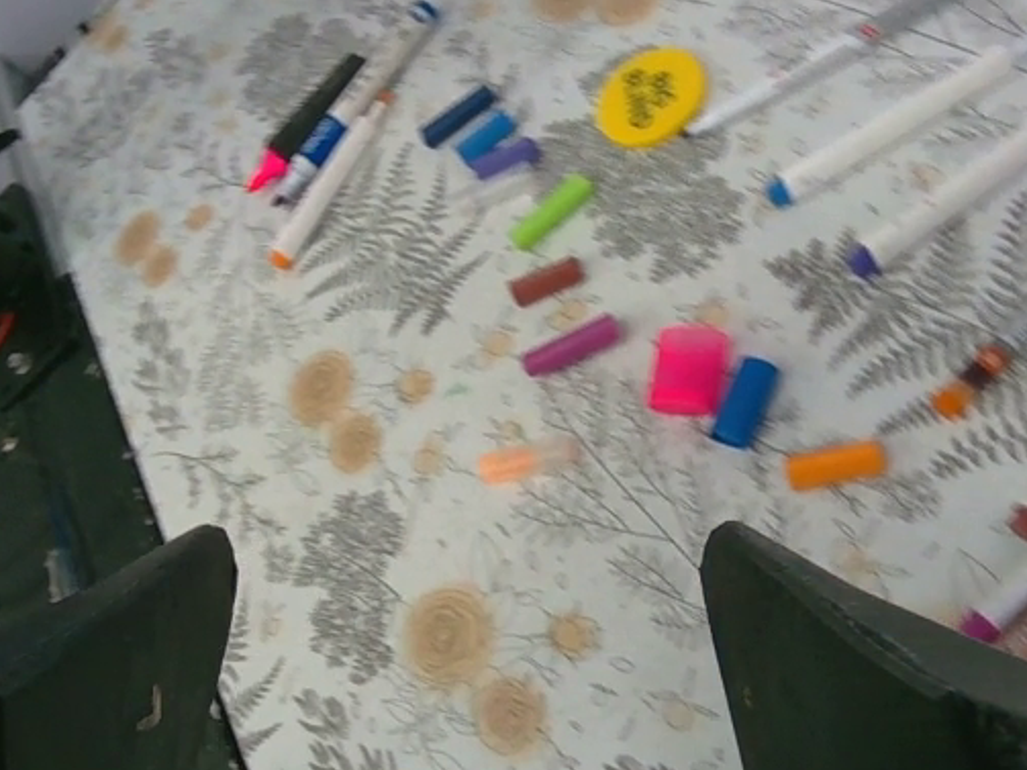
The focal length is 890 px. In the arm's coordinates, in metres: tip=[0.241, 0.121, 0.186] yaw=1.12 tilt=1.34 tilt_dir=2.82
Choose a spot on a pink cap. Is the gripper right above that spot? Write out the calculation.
Pink cap: pixel (689, 372)
Going straight down, the gripper lands at: (735, 687)
Error right in the image ≈ 0.001 m
Error up in the image ≈ 0.111 m
Image right, in the arm's axes = (cos(yaw), sin(yaw)) = (cos(1.12), sin(1.12)) = (0.436, 0.900)
Image up, in the arm's axes = (-sin(yaw), cos(yaw)) = (-0.900, 0.436)
Move = error right × image right + error up × image up = 0.001 × (0.436, 0.900) + 0.111 × (-0.900, 0.436) = (-0.099, 0.049) m
Goal = tip + move = (0.241, 0.121) + (-0.099, 0.049) = (0.142, 0.170) m
Distance to move = √((-0.099)² + 0.049²) = 0.110 m
Lined up (within 0.02 m)? 0.110 ≥ 0.02, so no
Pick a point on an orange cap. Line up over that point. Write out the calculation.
Orange cap: pixel (840, 464)
Going straight down, the gripper lands at: (735, 687)
Error right in the image ≈ 0.046 m
Error up in the image ≈ 0.067 m
Image right, in the arm's axes = (cos(yaw), sin(yaw)) = (cos(1.12), sin(1.12)) = (0.436, 0.900)
Image up, in the arm's axes = (-sin(yaw), cos(yaw)) = (-0.900, 0.436)
Move = error right × image right + error up × image up = 0.046 × (0.436, 0.900) + 0.067 × (-0.900, 0.436) = (-0.040, 0.071) m
Goal = tip + move = (0.241, 0.121) + (-0.040, 0.071) = (0.201, 0.192) m
Distance to move = √((-0.040)² + 0.071²) = 0.081 m
Lined up already (within 0.02 m)? 0.081 ≥ 0.02, so no
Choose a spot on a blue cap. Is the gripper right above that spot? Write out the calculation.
Blue cap: pixel (742, 409)
Going straight down, the gripper lands at: (735, 687)
Error right in the image ≈ 0.018 m
Error up in the image ≈ 0.092 m
Image right, in the arm's axes = (cos(yaw), sin(yaw)) = (cos(1.12), sin(1.12)) = (0.436, 0.900)
Image up, in the arm's axes = (-sin(yaw), cos(yaw)) = (-0.900, 0.436)
Move = error right × image right + error up × image up = 0.018 × (0.436, 0.900) + 0.092 × (-0.900, 0.436) = (-0.075, 0.056) m
Goal = tip + move = (0.241, 0.121) + (-0.075, 0.056) = (0.166, 0.177) m
Distance to move = √((-0.075)² + 0.056²) = 0.094 m
Lined up (within 0.02 m)? 0.094 ≥ 0.02, so no
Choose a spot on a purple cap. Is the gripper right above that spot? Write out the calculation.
Purple cap: pixel (519, 150)
Going straight down, the gripper lands at: (735, 687)
Error right in the image ≈ -0.065 m
Error up in the image ≈ 0.249 m
Image right, in the arm's axes = (cos(yaw), sin(yaw)) = (cos(1.12), sin(1.12)) = (0.436, 0.900)
Image up, in the arm's axes = (-sin(yaw), cos(yaw)) = (-0.900, 0.436)
Move = error right × image right + error up × image up = -0.065 × (0.436, 0.900) + 0.249 × (-0.900, 0.436) = (-0.252, 0.050) m
Goal = tip + move = (0.241, 0.121) + (-0.252, 0.050) = (-0.011, 0.171) m
Distance to move = √((-0.252)² + 0.050²) = 0.257 m
Lined up (within 0.02 m)? 0.257 ≥ 0.02, so no
